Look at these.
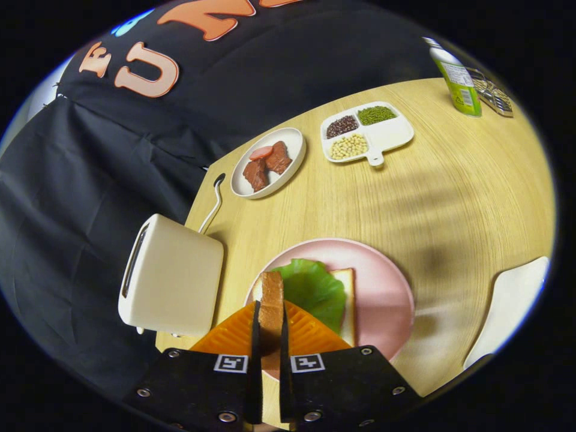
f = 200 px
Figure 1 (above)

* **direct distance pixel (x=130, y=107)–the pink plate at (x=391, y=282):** 110.0 cm.
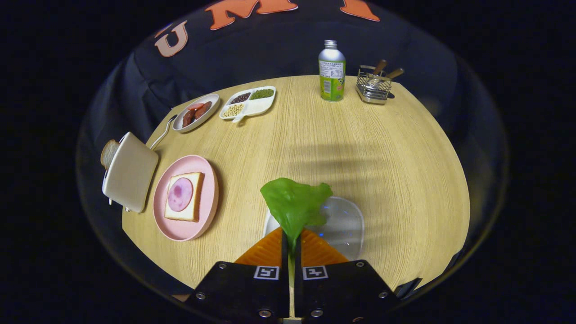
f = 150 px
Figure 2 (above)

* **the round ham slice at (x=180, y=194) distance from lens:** 22.5 cm.
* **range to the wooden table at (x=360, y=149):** 25.3 cm.
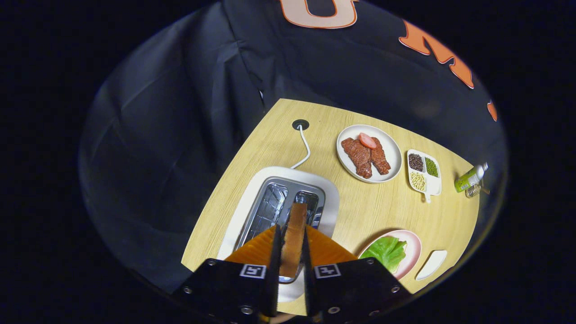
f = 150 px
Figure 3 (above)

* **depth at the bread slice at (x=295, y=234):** 12.1 cm.
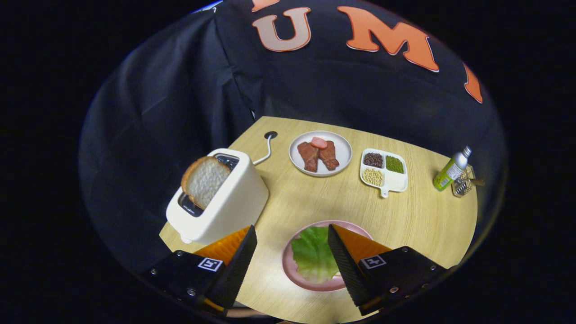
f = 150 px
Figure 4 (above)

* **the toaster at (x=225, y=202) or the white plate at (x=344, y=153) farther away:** The white plate.
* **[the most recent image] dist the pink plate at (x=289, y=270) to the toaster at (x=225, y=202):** 21.3 cm.
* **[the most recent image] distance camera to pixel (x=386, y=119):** 51.5 cm.
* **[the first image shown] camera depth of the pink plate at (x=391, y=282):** 15.6 cm.
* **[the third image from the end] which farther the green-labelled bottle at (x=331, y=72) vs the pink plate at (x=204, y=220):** The green-labelled bottle.
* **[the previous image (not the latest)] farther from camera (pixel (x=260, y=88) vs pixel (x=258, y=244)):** Pixel (x=260, y=88).
